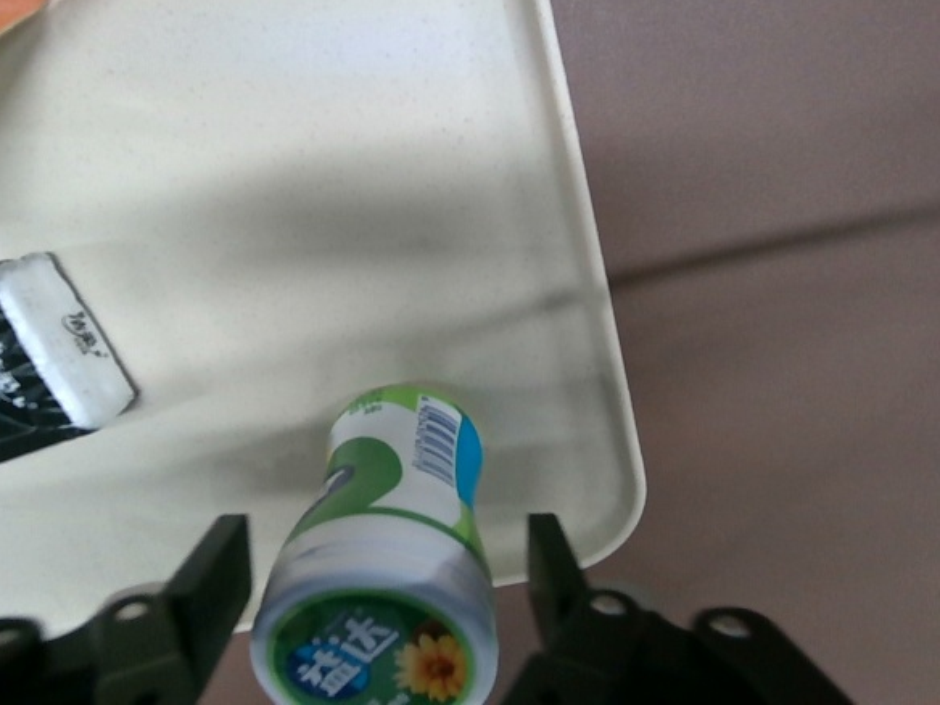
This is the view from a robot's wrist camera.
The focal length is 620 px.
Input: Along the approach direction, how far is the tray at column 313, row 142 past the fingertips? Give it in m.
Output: 0.030 meters
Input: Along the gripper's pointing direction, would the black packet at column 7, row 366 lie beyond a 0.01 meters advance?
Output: yes
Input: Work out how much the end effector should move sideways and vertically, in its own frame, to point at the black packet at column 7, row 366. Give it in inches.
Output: left by 4.4 inches, then up by 1.5 inches
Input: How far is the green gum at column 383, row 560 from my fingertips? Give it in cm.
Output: 3.0 centimeters
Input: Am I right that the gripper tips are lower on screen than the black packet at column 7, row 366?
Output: yes
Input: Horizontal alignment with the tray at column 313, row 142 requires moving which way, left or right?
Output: left
